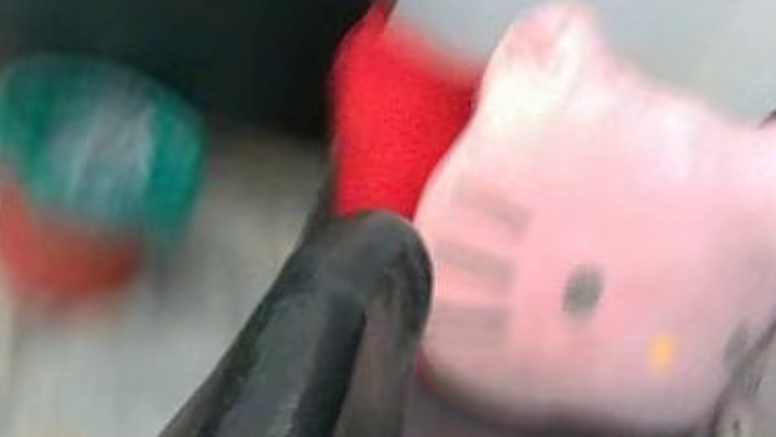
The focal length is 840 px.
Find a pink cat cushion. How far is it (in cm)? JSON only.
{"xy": [609, 225], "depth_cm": 70.2}
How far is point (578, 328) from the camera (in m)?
0.689
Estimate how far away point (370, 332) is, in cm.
7.5
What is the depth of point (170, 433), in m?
0.064
